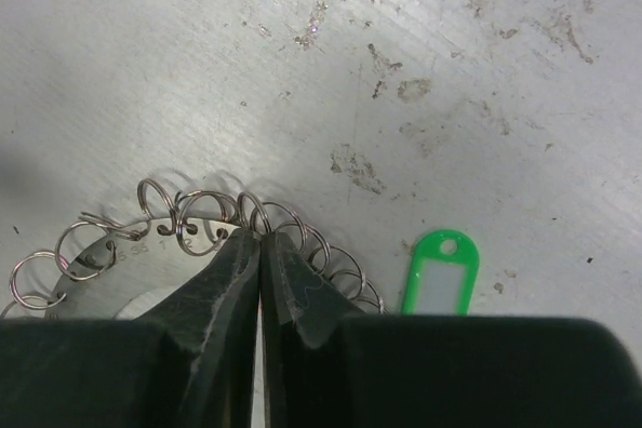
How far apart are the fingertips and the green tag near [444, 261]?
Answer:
Distance is 2.7 inches.
